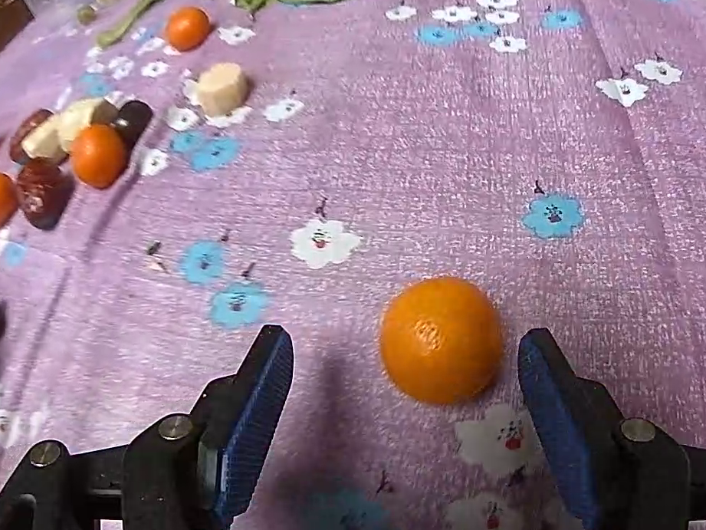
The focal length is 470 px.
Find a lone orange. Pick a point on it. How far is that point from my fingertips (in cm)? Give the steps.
Where the fingertips would meet: at (406, 343), depth: about 12.9 cm
Lone orange: at (441, 340), depth: about 11.3 cm
Ahead = object depth - fingertip depth = 11.3 - 12.9 = -1.6 cm
Right of the fingertips: about 0.9 cm
Down from the fingertips: about -0.5 cm
Straight-line distance = sqrt(ahead^2 + right^2 + down^2) = sqrt((-1.6)^2 + 0.9^2 + (-0.5)^2) = 1.9 cm
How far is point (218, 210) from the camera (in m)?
0.196
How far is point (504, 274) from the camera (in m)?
0.157
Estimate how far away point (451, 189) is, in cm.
18.5
